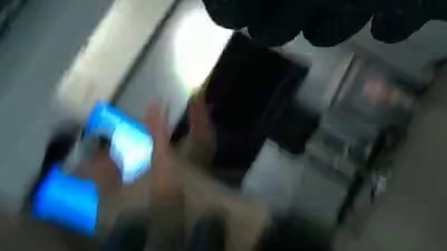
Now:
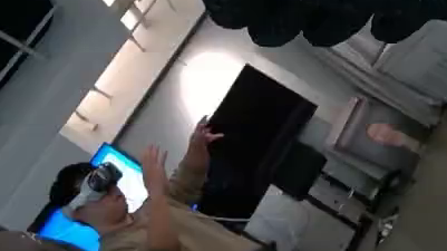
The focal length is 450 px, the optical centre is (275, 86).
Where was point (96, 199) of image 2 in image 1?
[88, 164]
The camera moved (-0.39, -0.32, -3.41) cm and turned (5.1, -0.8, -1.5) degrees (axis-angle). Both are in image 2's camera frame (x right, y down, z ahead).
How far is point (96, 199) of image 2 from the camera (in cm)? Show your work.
Same point in image 1: (88, 164)
Lens distortion: small
Without the rotation = (88, 164) rotated by (-5.1, 0.8, 1.5) degrees = (89, 200)
Parallax in x = 89 - 96 = -7 px, too small to triangulate
Estimated depth ~ 118.1 cm
